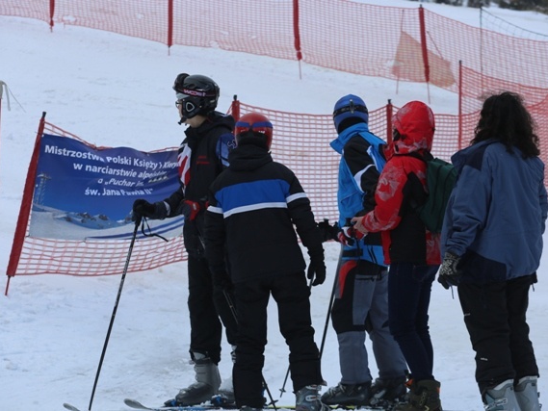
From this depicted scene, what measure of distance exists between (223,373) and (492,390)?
13.6 feet

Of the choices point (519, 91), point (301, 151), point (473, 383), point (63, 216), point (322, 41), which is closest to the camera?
point (473, 383)

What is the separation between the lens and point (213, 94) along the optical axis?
11.8m

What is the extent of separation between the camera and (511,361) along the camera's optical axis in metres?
9.66

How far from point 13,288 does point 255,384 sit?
4.99 m

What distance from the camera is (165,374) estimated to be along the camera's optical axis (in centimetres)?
1291

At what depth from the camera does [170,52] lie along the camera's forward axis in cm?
3619

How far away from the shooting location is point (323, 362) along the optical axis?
13.6 m

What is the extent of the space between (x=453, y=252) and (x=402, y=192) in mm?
886

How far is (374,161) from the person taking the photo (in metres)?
10.9

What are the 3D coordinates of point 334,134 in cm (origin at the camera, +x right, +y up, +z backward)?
(76, 90, -2283)

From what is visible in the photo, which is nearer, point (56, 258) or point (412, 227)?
point (412, 227)

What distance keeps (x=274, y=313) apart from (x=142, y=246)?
5.62ft

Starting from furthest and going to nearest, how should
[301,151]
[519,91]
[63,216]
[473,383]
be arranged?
[519,91] > [301,151] > [63,216] > [473,383]

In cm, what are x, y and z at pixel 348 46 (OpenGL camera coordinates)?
(158, 339, -3872)

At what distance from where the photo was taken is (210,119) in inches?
465

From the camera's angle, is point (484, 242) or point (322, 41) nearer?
point (484, 242)

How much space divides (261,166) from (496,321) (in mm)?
1701

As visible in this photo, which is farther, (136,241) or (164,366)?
(136,241)

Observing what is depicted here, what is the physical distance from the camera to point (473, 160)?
9.34 metres

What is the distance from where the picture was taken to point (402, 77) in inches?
1400

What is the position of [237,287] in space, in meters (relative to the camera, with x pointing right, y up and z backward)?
(-0.21, -0.47, -10.33)

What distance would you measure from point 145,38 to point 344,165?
87.2ft
